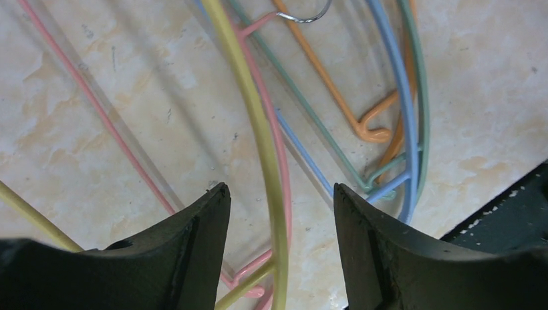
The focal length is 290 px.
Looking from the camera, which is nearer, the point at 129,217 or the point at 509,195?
the point at 129,217

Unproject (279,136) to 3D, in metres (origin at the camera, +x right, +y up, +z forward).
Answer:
(0.004, 0.015, 0.238)

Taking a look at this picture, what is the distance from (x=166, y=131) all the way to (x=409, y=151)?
194mm

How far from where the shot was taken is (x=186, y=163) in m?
0.232

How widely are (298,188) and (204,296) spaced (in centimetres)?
15.4

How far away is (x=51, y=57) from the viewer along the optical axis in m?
0.211

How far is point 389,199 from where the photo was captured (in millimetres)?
256

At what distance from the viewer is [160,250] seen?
0.069 meters

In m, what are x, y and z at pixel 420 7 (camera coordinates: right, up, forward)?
(0.128, 0.129, 0.245)

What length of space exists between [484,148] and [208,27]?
27.2 cm

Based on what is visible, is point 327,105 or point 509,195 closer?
point 327,105

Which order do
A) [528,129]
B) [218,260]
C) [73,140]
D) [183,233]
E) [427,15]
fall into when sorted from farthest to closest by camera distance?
[528,129], [427,15], [73,140], [218,260], [183,233]

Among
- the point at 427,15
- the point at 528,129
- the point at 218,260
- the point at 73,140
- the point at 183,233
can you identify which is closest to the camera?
the point at 183,233

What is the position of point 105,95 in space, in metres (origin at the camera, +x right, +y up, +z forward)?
(-0.126, 0.045, 0.218)

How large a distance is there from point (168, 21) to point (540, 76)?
34.0 centimetres

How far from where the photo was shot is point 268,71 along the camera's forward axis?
23.3 centimetres

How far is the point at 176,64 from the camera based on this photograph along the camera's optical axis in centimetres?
22.3

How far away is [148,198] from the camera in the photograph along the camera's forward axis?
0.757 feet

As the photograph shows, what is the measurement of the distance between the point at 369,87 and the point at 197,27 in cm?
14.8

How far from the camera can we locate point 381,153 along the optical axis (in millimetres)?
252

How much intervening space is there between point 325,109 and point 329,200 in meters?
0.078

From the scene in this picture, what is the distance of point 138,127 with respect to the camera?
0.224 m
